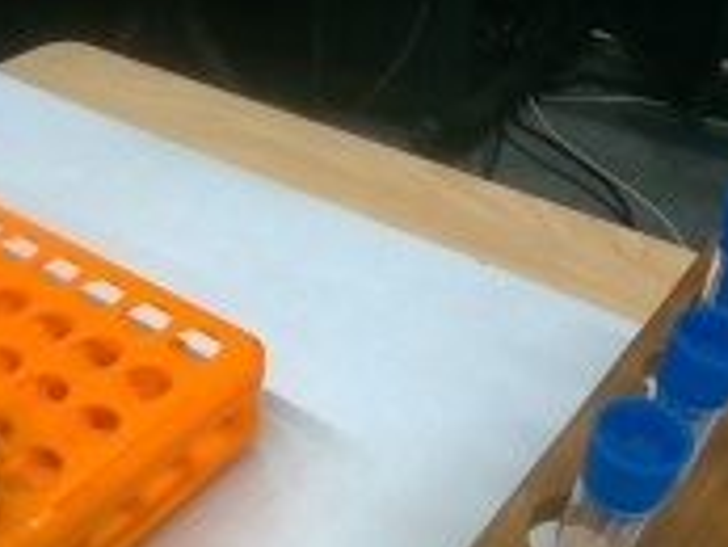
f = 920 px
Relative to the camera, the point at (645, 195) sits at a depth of 173 cm.
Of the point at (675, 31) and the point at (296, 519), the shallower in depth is the point at (296, 519).
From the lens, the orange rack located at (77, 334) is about 29 cm away.
